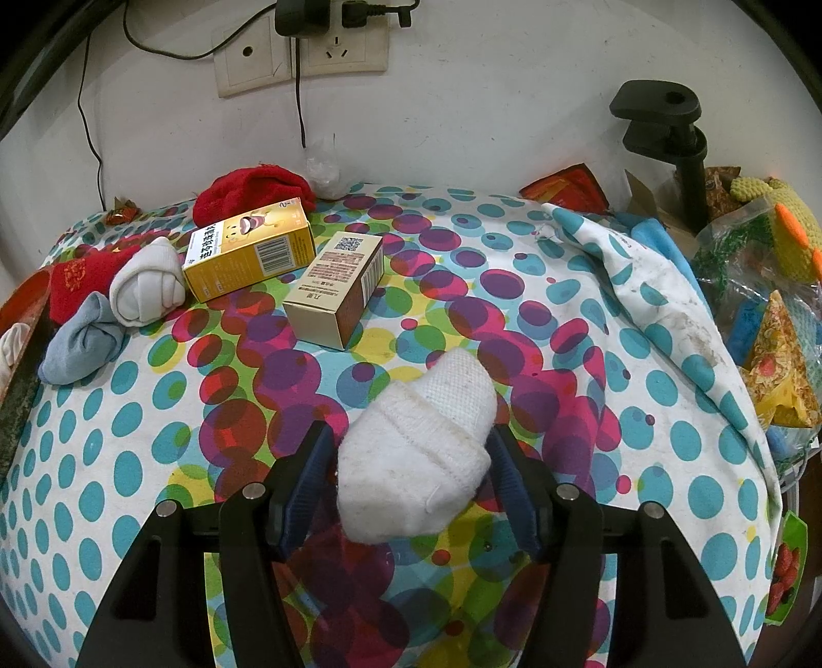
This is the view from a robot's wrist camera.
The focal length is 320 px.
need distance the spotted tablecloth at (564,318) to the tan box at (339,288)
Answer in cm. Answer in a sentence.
The distance from the spotted tablecloth at (564,318) to the tan box at (339,288) is 12.0 cm.

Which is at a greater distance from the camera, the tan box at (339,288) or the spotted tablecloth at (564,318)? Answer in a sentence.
Comparing how far the tan box at (339,288) and the spotted tablecloth at (564,318) are from the camera, the farther is the spotted tablecloth.

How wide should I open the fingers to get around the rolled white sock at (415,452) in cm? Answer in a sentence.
From the image, the width of the rolled white sock at (415,452) is estimated at 4.4 cm.

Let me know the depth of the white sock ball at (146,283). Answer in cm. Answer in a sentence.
From the viewpoint of this photo, the white sock ball at (146,283) is 13.7 cm away.

